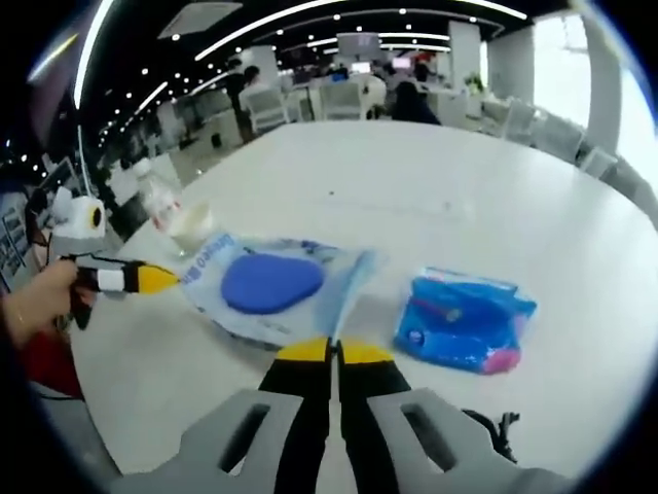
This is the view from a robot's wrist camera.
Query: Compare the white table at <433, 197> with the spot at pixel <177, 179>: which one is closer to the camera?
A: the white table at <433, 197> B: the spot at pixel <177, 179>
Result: A: the white table at <433, 197>
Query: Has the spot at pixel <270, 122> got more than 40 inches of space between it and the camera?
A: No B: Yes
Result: B: Yes
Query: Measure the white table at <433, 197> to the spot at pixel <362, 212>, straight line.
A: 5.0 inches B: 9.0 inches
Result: A: 5.0 inches
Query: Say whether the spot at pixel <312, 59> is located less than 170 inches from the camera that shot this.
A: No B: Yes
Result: B: Yes
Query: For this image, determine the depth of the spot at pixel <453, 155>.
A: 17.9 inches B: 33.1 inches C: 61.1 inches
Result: A: 17.9 inches
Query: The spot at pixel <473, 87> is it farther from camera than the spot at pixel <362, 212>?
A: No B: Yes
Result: B: Yes
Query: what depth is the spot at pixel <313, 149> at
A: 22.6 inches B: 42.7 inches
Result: A: 22.6 inches
